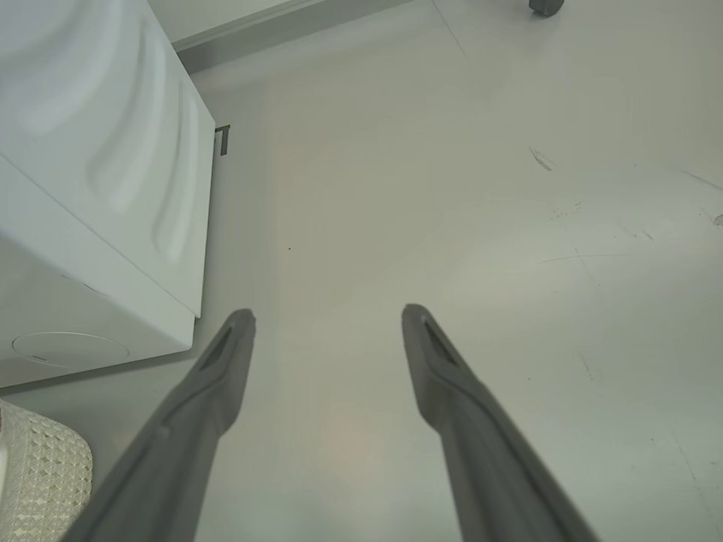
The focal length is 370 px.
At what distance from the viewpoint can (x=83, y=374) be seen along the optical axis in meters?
0.442

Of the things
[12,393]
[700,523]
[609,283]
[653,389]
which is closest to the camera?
[700,523]

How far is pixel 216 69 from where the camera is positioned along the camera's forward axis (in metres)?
0.795

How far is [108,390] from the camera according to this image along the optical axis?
42.8 cm

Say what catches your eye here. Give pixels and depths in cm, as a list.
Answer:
- basket [36,467]: 31.1 cm

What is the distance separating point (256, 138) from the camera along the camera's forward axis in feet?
2.102

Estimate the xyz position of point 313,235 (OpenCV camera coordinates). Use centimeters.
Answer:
(-6.6, -4.9, 50.5)

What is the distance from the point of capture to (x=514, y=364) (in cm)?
37.6

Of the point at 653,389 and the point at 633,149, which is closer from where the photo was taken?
the point at 653,389

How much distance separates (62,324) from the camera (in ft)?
1.033

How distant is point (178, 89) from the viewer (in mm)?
524

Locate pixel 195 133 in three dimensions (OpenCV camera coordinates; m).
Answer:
(-0.257, -0.214, 0.553)

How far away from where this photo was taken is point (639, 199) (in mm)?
448

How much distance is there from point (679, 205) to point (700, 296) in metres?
0.114

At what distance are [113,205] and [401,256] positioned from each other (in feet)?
1.039

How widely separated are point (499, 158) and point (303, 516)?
1.580 ft

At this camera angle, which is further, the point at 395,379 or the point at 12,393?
the point at 12,393

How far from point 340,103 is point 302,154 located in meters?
0.130
